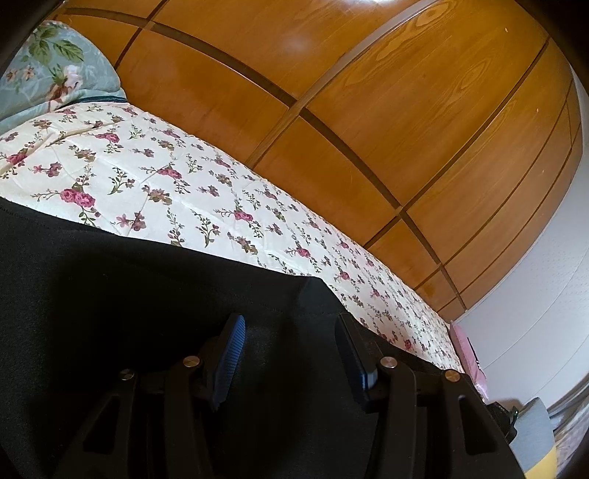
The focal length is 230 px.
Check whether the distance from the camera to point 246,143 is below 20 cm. no
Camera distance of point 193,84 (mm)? 300
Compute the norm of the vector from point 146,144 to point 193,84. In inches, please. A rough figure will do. 8
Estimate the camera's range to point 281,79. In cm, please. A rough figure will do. 32
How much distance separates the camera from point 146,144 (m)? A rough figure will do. 0.21
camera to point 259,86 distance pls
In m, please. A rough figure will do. 0.33
